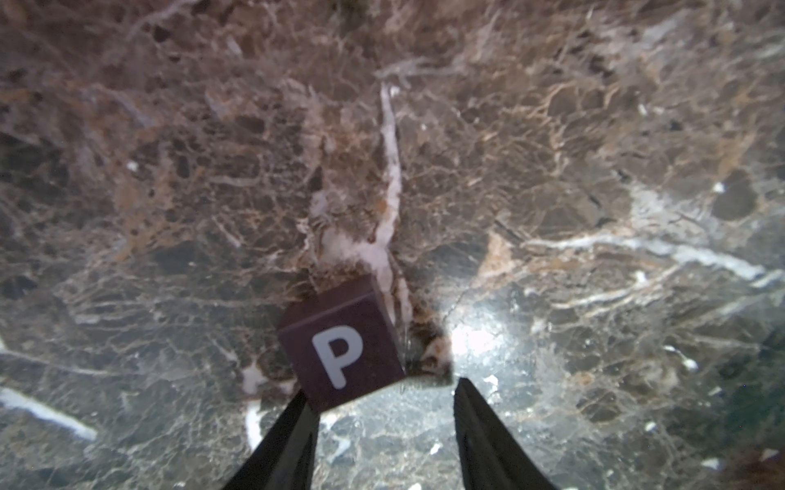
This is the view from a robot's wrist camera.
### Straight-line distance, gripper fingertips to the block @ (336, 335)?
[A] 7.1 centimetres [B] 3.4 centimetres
[B]

